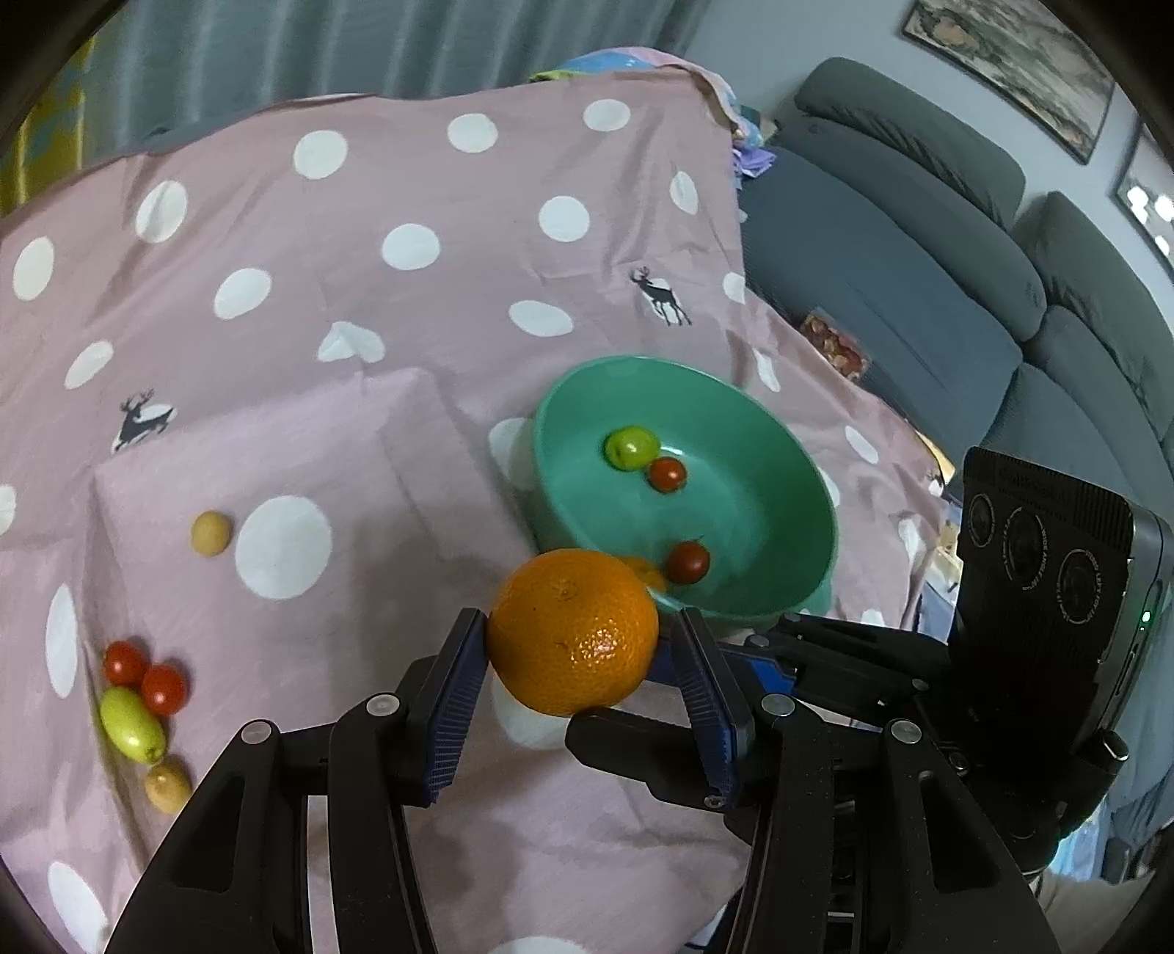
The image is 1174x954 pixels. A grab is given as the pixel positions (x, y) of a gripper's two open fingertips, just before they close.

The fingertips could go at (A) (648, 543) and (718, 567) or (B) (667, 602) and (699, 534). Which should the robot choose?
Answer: B

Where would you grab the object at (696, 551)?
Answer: [[677, 540], [693, 592]]

